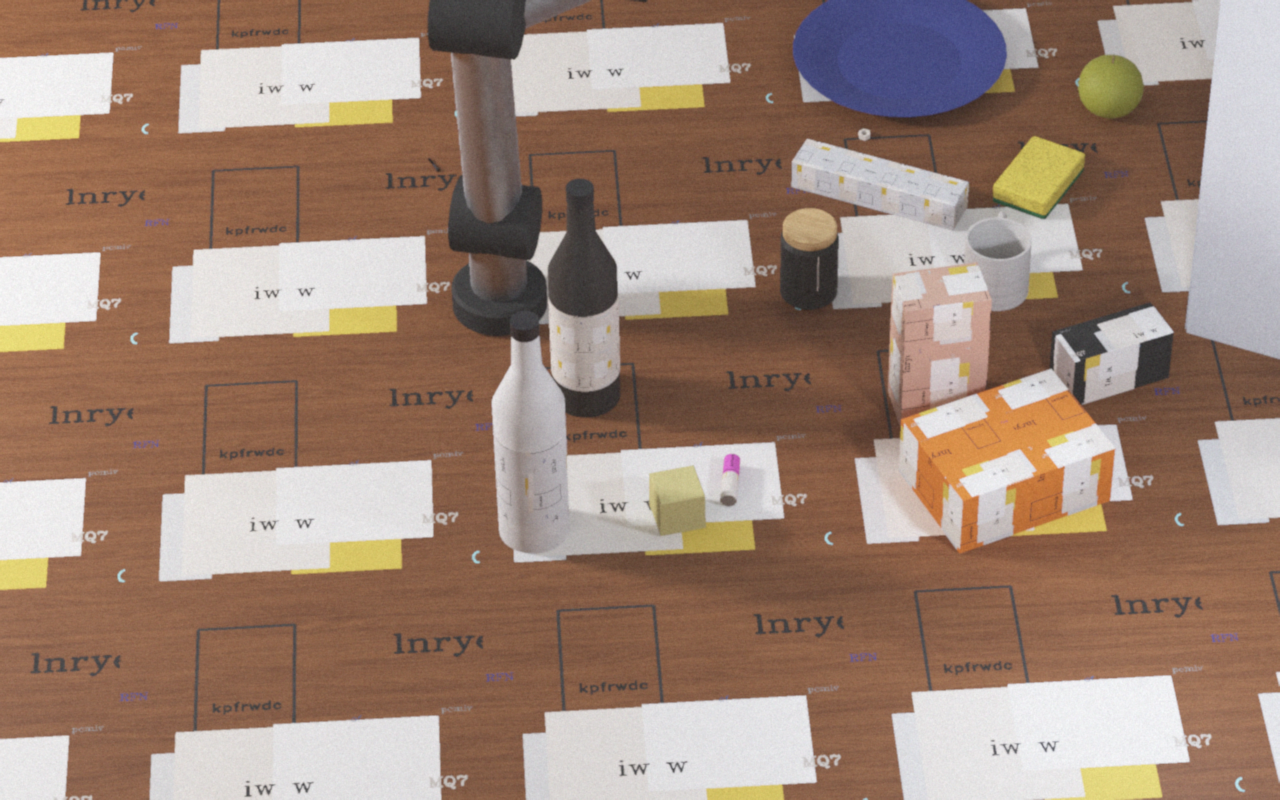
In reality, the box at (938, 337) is 0.11 meters wide.
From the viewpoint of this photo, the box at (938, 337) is 4.19 meters away.
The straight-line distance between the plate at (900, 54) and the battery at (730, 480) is 0.79 meters.
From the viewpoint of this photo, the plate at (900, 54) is 4.76 meters away.
